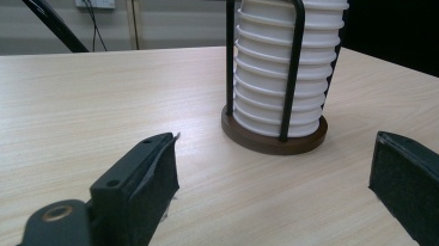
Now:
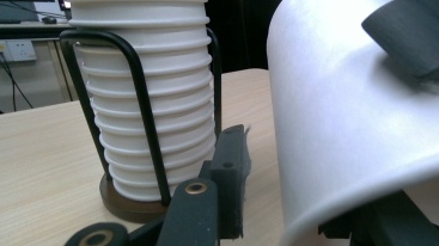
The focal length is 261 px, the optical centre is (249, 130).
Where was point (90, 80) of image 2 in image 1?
[243, 25]
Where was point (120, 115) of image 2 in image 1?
[268, 58]
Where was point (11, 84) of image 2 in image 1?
[93, 28]
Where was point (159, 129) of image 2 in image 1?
[298, 76]
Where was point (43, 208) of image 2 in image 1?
[176, 127]
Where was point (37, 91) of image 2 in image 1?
[111, 38]
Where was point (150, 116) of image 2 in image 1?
[296, 63]
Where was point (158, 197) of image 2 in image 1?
[276, 134]
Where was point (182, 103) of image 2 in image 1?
[318, 57]
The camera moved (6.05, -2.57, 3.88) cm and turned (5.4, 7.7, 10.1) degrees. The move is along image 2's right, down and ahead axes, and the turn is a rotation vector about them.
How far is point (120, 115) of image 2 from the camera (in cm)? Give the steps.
In image 1: (268, 58)
Lens distortion: small
With the camera's turn undone = (268, 58) rotated by (-5.4, -7.7, -10.1) degrees = (222, 85)
Shift in x = 222 - 120 = 102 px
Pixels from centre = 222 - 249 = -27 px
Depth = (focal length * move right - pixels from centre * move ahead) / shift = (261 * 6.05 - (-27) * 3.88) / 102 = (1579.05 - (-104.76)) / 102 = 1683.81 / 102 = 16.5 cm
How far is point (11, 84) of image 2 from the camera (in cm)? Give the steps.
In image 1: (93, 28)
Lens distortion: small
With the camera's turn undone = (93, 28) rotated by (-5.4, -7.7, -10.1) degrees = (31, 80)
Shift in x = 31 - 11 = 20 px
Pixels from centre = 31 - 249 = -218 px
Depth = (focal length * move right - pixels from centre * move ahead) / shift = (261 * 6.05 - (-218) * 3.88) / 20 = (1579.05 - (-845.84)) / 20 = 2424.89 / 20 = 121.2 cm
